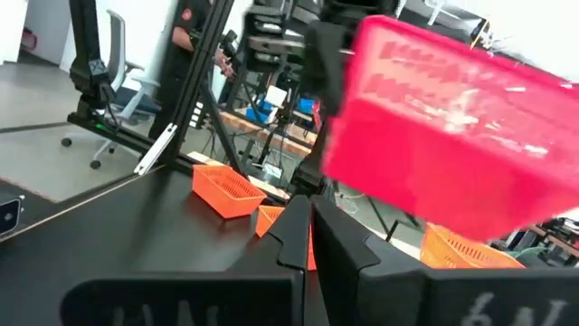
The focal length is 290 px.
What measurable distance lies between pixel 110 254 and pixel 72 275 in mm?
69

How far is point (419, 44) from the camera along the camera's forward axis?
0.197 meters

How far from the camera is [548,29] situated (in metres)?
2.891

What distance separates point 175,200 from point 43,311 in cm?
38.8

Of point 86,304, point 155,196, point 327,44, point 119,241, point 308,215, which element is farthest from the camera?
point 155,196

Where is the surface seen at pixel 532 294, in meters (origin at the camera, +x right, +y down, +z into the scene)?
(0.031, 0.017, 0.037)

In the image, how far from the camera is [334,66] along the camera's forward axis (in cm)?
22.9

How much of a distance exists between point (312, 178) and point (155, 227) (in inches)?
14.73

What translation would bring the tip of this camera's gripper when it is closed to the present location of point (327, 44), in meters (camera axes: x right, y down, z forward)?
(0.019, -0.111, 0.126)

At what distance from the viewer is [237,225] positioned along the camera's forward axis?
0.715 meters

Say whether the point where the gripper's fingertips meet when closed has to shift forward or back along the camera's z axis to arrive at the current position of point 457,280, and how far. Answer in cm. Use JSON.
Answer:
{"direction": "back", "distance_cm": 7.2}

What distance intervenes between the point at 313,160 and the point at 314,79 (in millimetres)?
505

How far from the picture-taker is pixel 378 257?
6.5 cm

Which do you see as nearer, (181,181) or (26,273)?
(26,273)

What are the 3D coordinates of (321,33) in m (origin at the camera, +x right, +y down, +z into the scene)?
(0.026, -0.104, 0.239)

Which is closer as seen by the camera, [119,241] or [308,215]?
[308,215]

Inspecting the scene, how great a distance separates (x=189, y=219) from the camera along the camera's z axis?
660mm

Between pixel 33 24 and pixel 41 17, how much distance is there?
13.7 centimetres

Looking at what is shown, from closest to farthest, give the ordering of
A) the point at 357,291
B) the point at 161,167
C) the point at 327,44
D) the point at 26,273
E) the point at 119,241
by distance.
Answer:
the point at 357,291
the point at 327,44
the point at 26,273
the point at 119,241
the point at 161,167

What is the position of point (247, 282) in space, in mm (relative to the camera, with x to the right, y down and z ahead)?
(-5, 15, 36)

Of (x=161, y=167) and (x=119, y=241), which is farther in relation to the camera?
(x=161, y=167)

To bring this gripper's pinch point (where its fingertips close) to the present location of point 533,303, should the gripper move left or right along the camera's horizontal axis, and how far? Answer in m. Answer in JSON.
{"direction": "right", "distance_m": 0.021}

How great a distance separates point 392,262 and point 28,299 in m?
0.458

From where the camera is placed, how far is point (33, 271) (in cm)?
38.6

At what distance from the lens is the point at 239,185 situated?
0.789 metres

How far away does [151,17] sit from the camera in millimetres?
3188

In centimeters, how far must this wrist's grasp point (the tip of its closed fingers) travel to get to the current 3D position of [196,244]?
53.3
